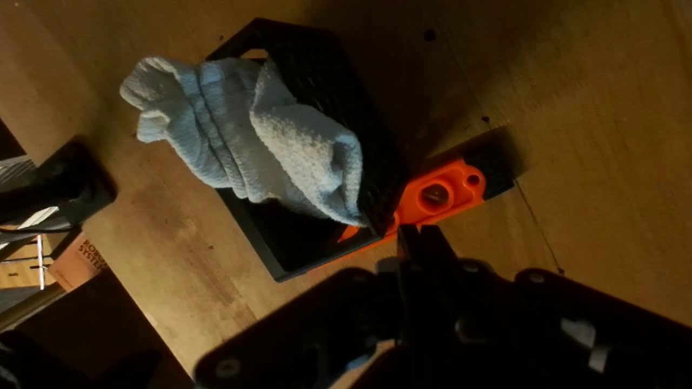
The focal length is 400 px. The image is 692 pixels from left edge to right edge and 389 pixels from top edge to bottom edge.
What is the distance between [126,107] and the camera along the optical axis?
0.40m

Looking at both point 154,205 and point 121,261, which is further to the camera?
point 121,261

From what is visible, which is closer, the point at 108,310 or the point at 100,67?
the point at 100,67

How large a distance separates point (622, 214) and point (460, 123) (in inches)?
5.60

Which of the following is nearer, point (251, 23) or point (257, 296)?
point (251, 23)

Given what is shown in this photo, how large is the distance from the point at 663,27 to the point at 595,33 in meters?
0.04

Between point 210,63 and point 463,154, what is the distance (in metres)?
0.20

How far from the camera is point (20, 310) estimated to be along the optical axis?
1036 mm

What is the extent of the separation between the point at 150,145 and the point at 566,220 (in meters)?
0.40

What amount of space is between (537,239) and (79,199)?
0.47 m

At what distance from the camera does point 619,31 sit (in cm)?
26.9

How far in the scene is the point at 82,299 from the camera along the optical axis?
2.614ft

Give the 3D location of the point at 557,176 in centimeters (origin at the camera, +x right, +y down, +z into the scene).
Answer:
(16.4, -1.6, 31.0)

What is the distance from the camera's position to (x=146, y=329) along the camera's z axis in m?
0.85

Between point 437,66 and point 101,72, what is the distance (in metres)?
0.33

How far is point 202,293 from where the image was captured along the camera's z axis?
454mm

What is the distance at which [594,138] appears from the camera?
0.29 m

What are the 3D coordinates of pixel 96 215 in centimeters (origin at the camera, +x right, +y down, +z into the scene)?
(-28.9, 2.2, 45.7)

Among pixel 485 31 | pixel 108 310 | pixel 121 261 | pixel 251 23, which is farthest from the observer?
pixel 108 310

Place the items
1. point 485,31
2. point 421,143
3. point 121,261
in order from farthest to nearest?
point 121,261 → point 421,143 → point 485,31

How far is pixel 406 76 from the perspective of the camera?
316 mm

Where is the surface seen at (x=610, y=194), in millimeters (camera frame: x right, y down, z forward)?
(201, -2, 304)

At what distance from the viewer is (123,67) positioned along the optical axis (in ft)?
1.27
